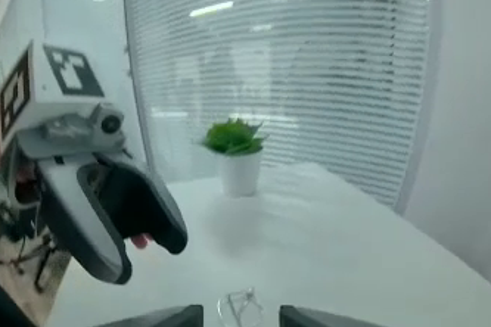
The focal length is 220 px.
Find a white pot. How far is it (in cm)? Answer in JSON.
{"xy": [238, 170], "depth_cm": 44.9}
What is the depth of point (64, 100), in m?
0.129
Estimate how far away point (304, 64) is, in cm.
57.8
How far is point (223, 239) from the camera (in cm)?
36.4
